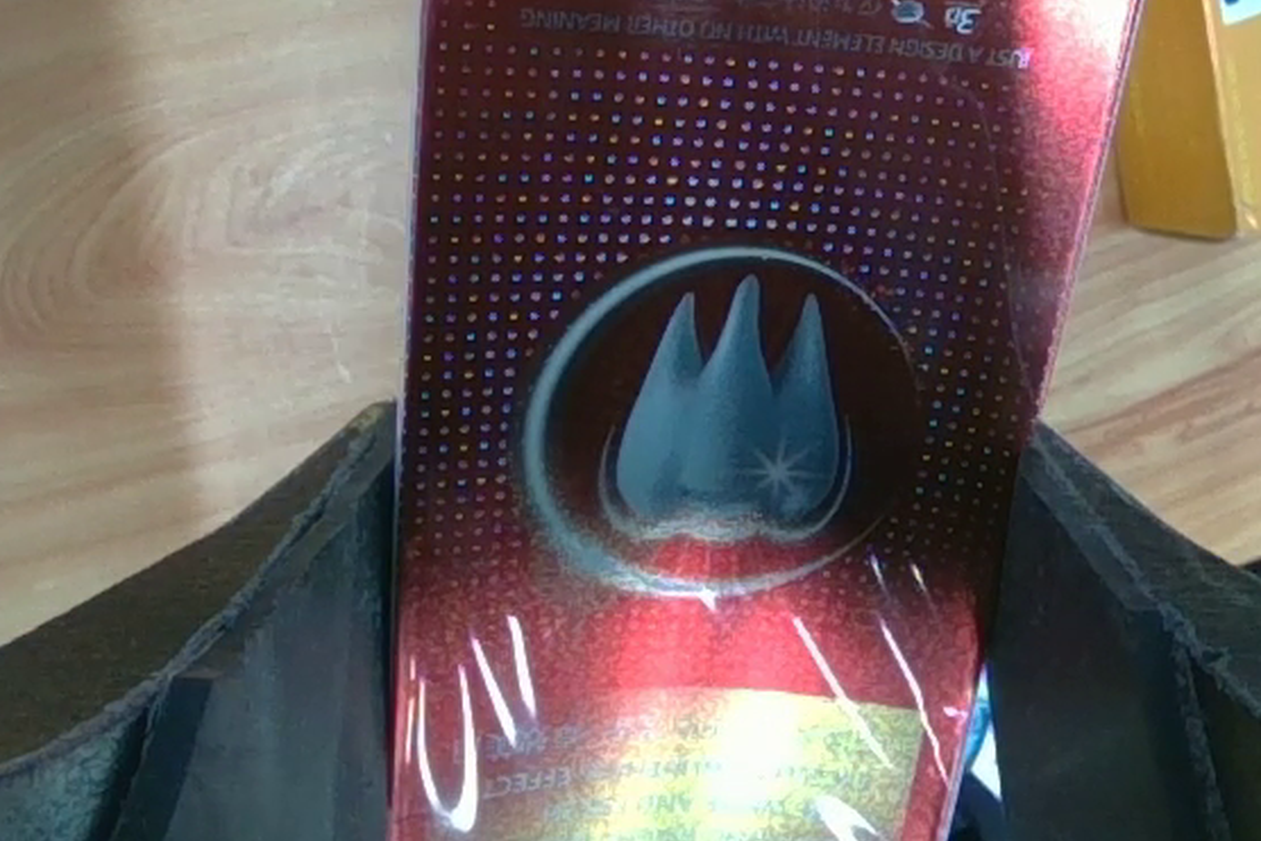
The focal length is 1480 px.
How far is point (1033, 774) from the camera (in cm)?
11.7
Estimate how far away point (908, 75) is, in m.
0.11
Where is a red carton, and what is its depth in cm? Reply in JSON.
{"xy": [760, 180], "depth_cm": 11.2}
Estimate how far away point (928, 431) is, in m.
0.12
